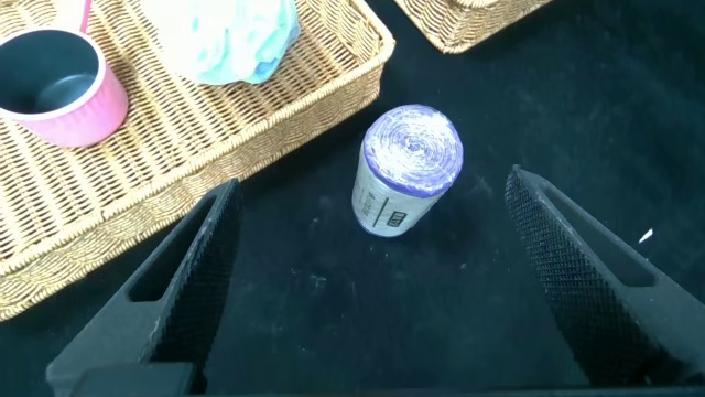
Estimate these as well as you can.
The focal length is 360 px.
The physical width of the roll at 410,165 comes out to 6.1 cm.
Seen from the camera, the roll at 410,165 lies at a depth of 22.1 cm.
